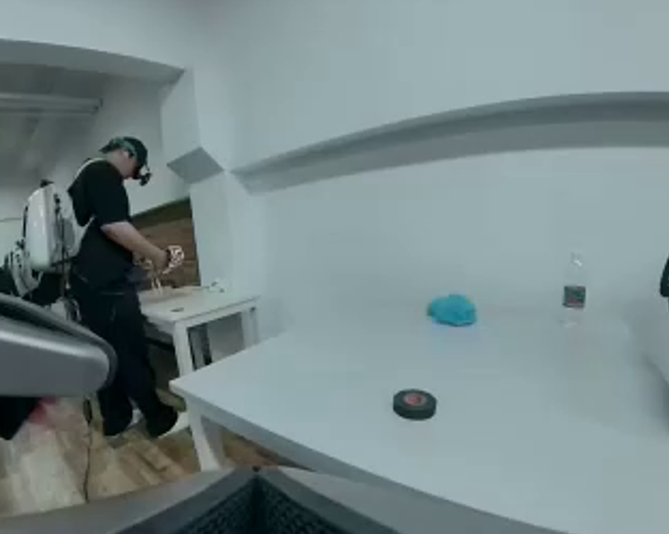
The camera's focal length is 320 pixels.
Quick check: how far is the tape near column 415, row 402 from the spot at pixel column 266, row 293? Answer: 1.58 metres
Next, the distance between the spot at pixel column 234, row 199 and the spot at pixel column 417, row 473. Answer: 1.79 metres
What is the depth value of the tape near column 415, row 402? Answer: 0.53 metres
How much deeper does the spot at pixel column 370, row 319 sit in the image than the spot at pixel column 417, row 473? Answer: 0.74 metres
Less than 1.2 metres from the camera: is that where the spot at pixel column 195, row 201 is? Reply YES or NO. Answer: NO
